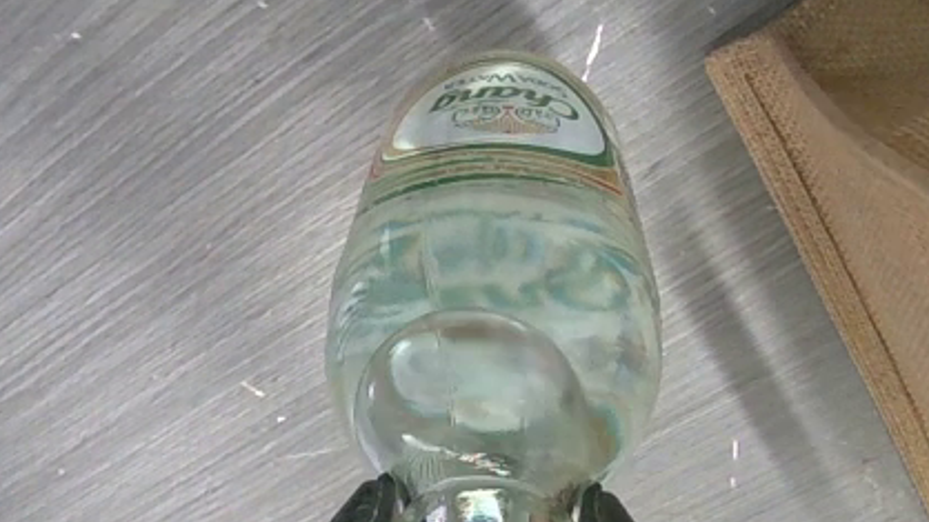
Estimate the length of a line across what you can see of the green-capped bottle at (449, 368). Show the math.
Real size ≈ 6.1 cm
Edge pixels: (327, 368), (658, 368)
Apparent size = 658 − 327 = 331 px
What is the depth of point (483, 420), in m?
0.134
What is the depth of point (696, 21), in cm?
29.0
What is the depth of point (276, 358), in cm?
35.6
